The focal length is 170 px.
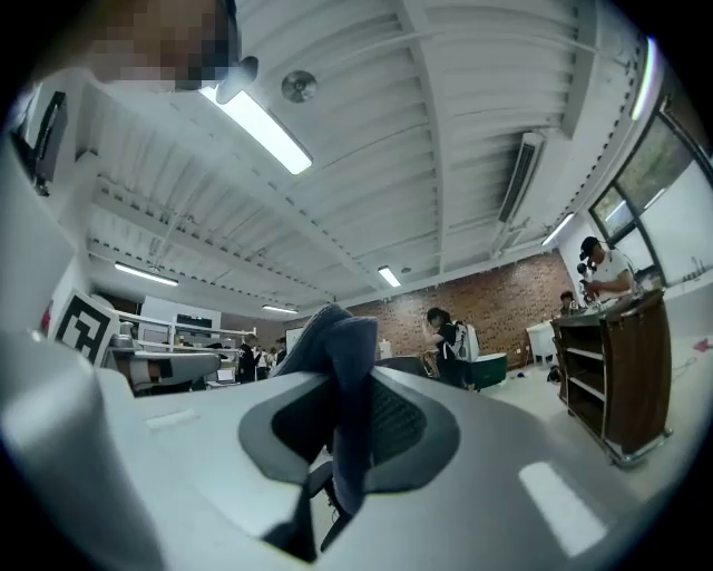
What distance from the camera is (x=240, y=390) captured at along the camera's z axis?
60mm

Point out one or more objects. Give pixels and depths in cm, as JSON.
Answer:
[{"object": "cloth", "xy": [347, 380], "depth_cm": 9.0}]

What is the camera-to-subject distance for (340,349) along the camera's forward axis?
91mm
